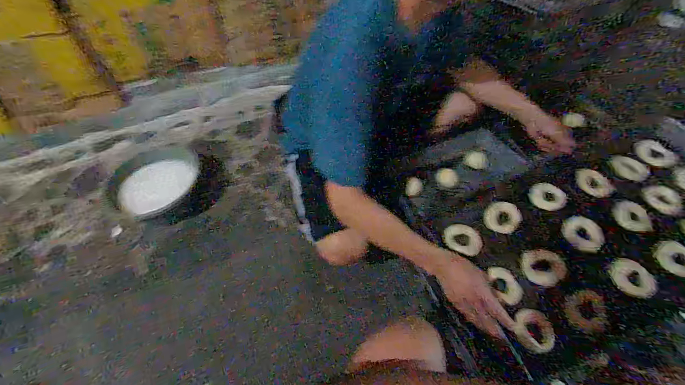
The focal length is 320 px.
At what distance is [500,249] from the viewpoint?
2.324 feet

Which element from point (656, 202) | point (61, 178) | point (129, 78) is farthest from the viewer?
point (129, 78)

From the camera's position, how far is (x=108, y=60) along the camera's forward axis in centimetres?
122.5

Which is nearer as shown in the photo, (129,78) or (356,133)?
(356,133)

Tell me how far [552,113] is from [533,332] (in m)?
0.492

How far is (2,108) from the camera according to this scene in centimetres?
113.3

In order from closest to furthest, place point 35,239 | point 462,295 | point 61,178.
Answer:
point 462,295
point 35,239
point 61,178

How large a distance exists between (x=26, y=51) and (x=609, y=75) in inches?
63.54

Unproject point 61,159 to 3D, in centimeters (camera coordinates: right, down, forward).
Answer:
(-101.5, -11.8, 115.3)

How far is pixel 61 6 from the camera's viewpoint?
1076 mm

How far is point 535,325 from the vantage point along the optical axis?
0.623m

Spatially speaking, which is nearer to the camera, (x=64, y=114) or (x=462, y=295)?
(x=462, y=295)

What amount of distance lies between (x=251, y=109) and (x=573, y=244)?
1.309m

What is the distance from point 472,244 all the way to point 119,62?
1412 millimetres

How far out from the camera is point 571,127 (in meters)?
0.711

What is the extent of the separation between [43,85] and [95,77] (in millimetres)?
160

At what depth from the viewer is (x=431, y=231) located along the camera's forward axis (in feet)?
2.592

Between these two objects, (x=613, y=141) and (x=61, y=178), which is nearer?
(x=613, y=141)

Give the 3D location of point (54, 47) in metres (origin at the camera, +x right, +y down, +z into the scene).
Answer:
(-1.000, -0.505, 1.109)

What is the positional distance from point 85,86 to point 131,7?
0.338 metres

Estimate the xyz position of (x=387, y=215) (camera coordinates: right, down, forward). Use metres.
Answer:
(0.095, 0.049, 0.670)

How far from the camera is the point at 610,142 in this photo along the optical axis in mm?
628

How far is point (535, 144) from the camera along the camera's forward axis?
2.651 feet
